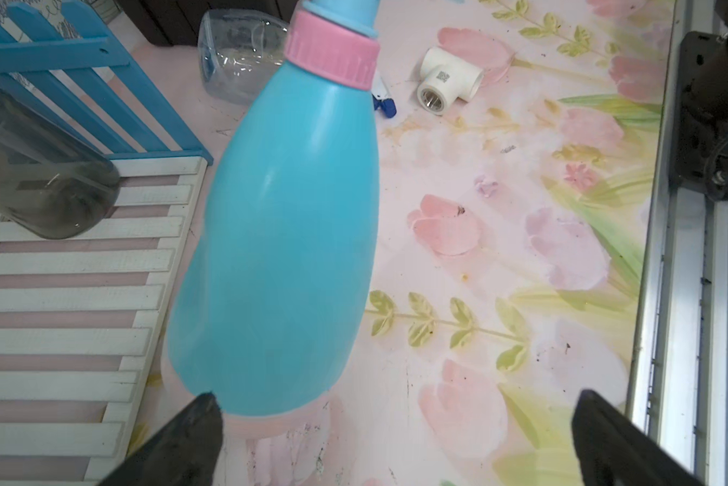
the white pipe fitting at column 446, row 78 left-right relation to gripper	Right.
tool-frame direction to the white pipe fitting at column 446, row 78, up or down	Up.
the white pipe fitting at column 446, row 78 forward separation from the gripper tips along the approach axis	32 cm.
